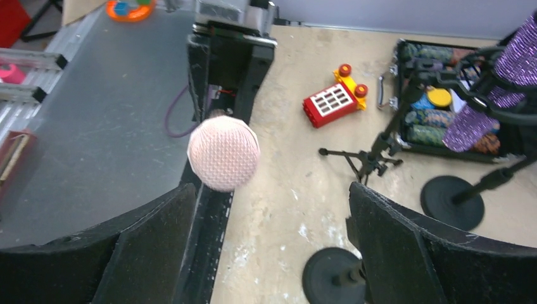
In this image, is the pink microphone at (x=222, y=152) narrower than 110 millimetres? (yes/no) yes
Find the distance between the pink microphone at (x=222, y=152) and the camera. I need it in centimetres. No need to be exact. approximately 17 centimetres
